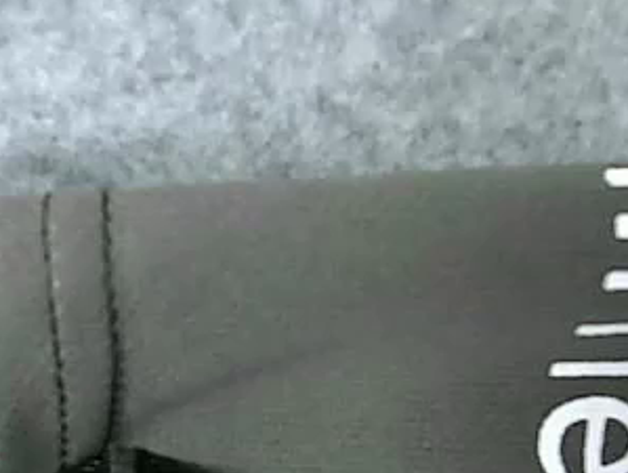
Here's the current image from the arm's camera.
How far back from the lens is the spot at (530, 1)? Report lengths in inches. Number only.
4.2
Checking: how far is the spot at (106, 118) from my camera right now? Report lengths in inches. Number only.
4.1
how far away is the spot at (45, 165) from the camera in this shot
Report lengths in inches. Number only.
4.1
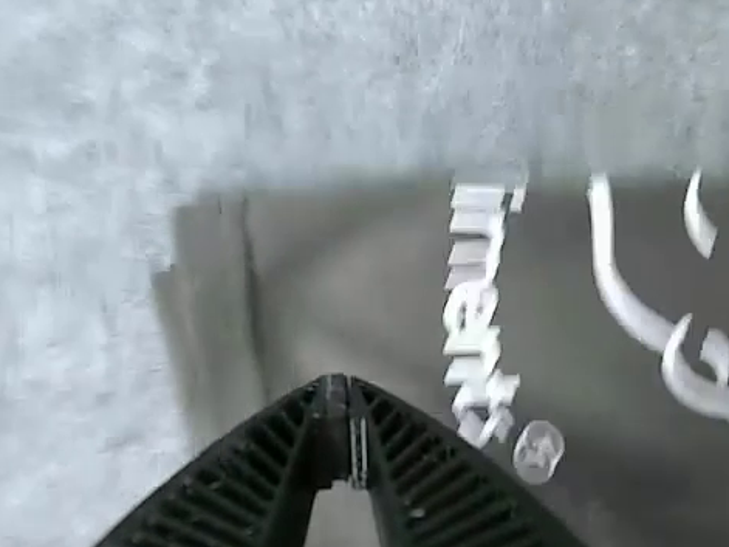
How far back from the lens is the spot at (598, 189)? Report lengths in inches. Number only.
7.0
Checking: how far is the spot at (171, 39) from my camera right now? Report lengths in inches. Number only.
6.7
how far away is the spot at (429, 292) from the camera in this shot
Report lengths in inches. Number only.
7.2
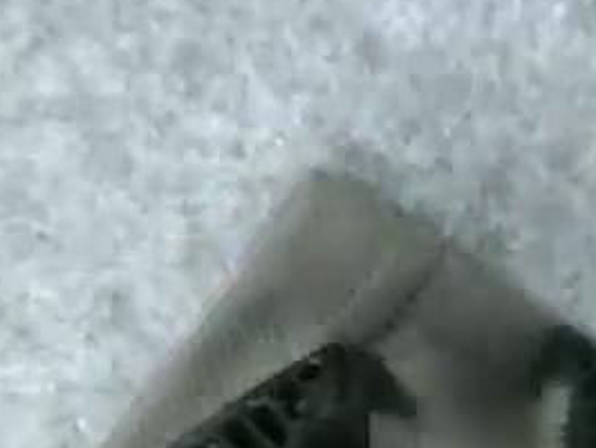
How far back from the lens is the spot at (556, 106)? Report lengths in inches. Number only.
4.4
Checking: how far is the spot at (287, 61) from my camera right now? Report lengths in inches. Number only.
4.6
how far away is the spot at (442, 346) from the camera in this shot
Report lengths in inches. Number only.
4.7
